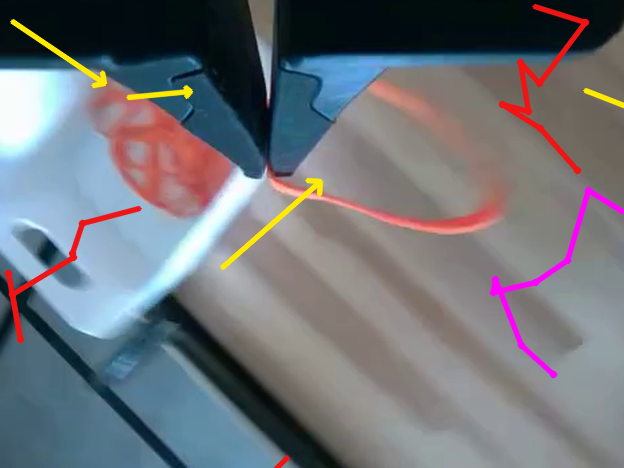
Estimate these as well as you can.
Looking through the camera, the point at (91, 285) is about 0.270 meters away.
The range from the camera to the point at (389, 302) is 0.273 meters.
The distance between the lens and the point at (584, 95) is 0.213 meters.
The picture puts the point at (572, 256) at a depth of 0.233 meters.
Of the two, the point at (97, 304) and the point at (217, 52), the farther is the point at (97, 304).
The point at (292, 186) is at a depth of 0.274 meters.
